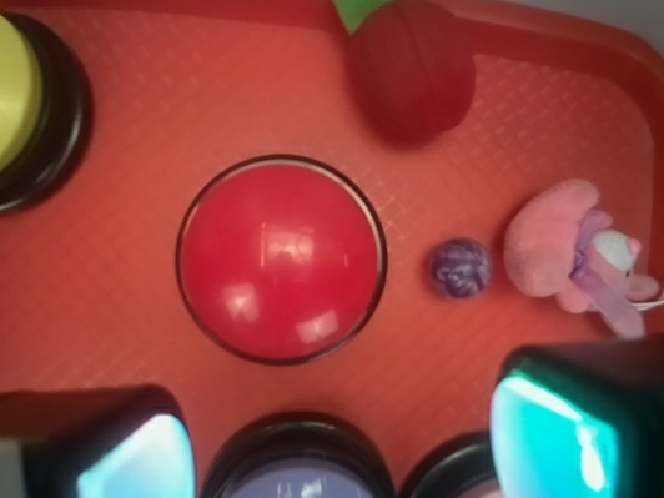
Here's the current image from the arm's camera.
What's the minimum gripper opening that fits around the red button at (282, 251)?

3.0 in

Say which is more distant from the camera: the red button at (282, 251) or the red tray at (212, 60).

the red tray

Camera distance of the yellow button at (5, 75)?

5.6 in

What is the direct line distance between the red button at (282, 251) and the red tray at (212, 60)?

3.9 in

